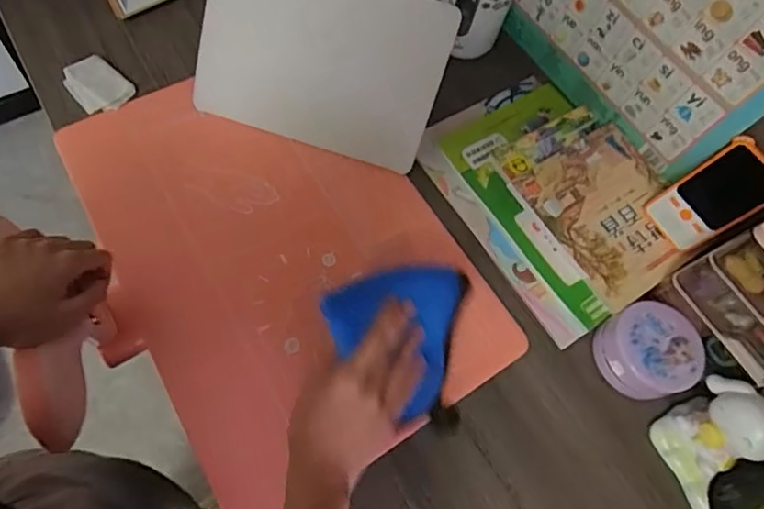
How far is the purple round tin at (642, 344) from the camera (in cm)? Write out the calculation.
Edge pixels: (592, 351), (705, 351)
True size ≈ 11.0 cm
Size in pixels = 705 − 592 = 113 px
Focal length ≈ 560 px
Distance = focal length × true size / size in pixels = 560 × 11.0 / 113 = 54.5 cm
